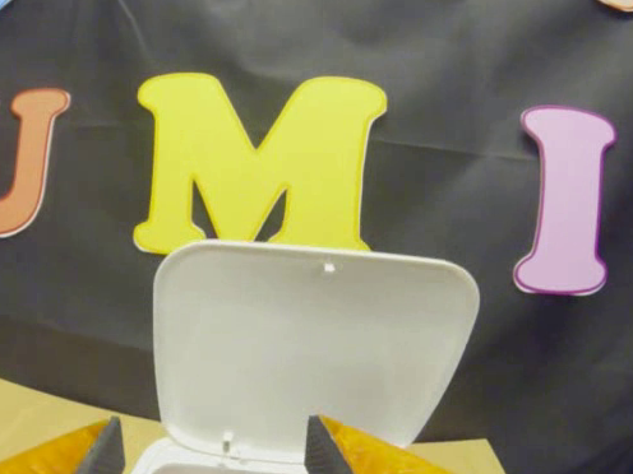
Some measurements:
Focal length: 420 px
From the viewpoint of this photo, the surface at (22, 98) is 534 mm away.
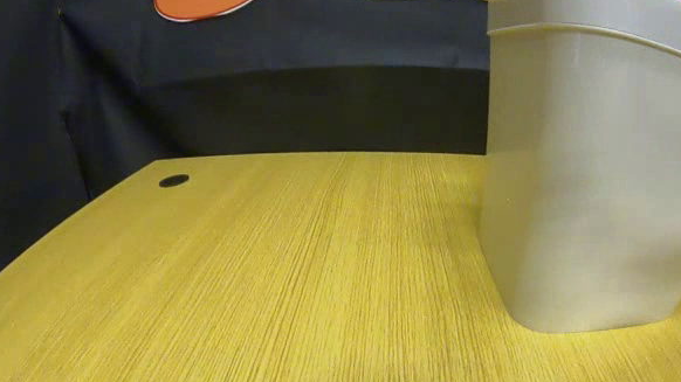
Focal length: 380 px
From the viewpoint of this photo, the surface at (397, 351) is 237 mm away.
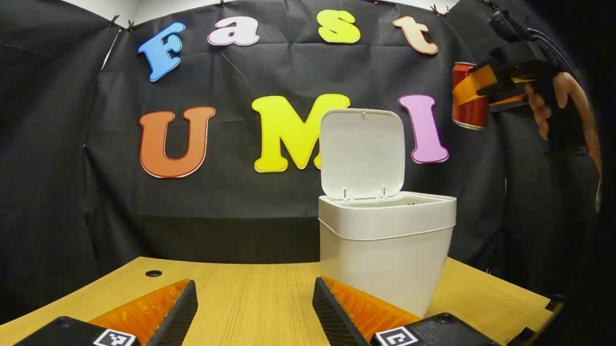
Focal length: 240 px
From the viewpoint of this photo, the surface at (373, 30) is 848 mm away.
